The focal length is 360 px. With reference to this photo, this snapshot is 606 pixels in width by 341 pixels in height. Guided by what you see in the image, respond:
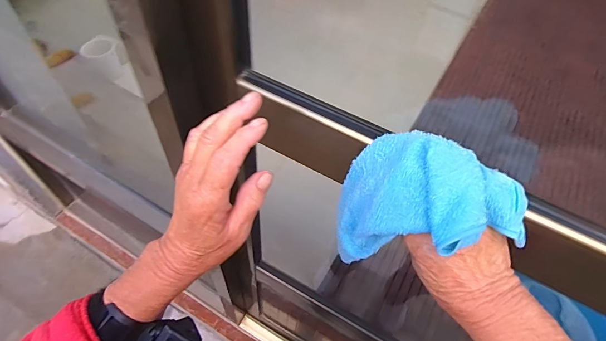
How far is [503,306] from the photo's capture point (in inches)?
10.95

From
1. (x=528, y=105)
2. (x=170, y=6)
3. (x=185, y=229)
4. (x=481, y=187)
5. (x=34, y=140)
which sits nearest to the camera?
(x=481, y=187)

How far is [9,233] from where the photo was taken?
1.49 meters

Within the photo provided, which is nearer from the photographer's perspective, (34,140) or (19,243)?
(34,140)

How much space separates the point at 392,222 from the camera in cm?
28.8

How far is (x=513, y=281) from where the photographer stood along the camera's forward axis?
288mm

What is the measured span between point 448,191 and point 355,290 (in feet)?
3.84

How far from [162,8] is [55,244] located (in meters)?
1.52

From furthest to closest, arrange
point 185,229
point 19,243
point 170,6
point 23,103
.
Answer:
1. point 19,243
2. point 23,103
3. point 170,6
4. point 185,229

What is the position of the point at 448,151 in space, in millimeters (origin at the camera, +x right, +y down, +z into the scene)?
(113, -14, 282)

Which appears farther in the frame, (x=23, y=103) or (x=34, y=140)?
(x=34, y=140)

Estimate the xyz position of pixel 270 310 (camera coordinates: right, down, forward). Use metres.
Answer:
(-0.091, 0.397, 1.033)

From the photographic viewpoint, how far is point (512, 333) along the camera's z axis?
26.9 cm

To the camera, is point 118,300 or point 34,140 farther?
point 34,140

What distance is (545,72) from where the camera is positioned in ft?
7.02

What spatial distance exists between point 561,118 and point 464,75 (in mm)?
572

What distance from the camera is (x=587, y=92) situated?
2.07 m

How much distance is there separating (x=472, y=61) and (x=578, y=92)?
61.0cm

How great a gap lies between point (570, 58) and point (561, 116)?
39.8 cm

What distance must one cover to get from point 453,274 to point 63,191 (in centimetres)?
147.5

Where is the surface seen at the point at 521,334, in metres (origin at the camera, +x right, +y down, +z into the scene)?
(0.160, 0.120, 0.266)

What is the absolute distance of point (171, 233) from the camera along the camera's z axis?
317 millimetres

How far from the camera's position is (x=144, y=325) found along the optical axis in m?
0.32
